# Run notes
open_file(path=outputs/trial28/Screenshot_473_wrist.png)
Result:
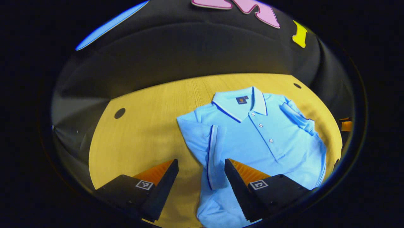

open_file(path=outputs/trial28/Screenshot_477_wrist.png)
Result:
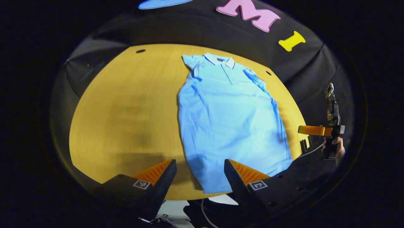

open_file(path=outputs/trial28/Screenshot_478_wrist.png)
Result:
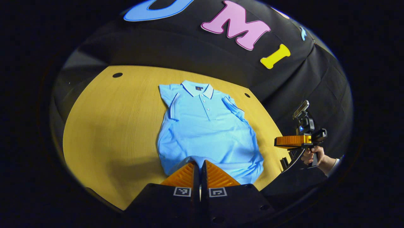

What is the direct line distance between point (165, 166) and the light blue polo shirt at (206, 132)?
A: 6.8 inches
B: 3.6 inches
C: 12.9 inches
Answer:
A
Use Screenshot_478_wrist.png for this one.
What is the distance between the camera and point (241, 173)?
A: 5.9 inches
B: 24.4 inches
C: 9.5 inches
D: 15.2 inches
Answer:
C
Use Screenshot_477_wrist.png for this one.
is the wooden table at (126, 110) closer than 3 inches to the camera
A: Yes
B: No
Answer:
B
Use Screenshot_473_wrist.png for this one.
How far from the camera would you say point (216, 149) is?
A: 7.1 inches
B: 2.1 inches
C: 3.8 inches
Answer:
A
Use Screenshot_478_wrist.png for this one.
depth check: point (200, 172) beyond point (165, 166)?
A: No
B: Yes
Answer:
A
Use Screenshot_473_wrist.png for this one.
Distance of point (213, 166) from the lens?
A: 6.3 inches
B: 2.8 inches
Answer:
A
